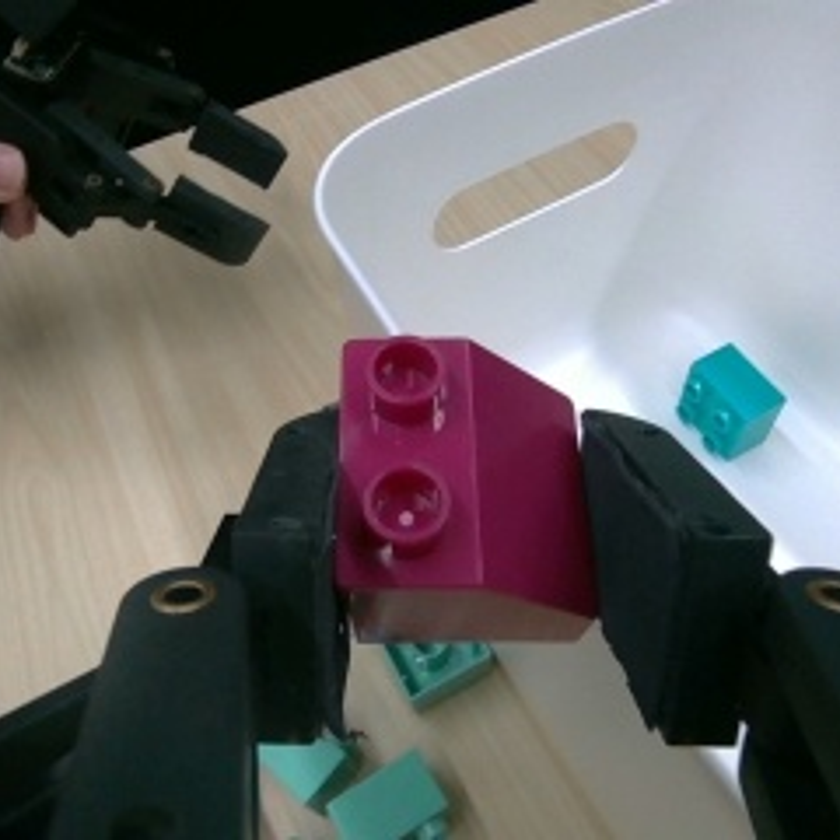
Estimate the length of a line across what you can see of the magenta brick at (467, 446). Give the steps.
Real size ≈ 3.5 cm
Edge pixels: (467, 341), (467, 638)
Size in the image = 638 - 341 = 297 px
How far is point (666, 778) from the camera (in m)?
0.149
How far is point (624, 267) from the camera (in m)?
0.320
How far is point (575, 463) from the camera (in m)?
0.097
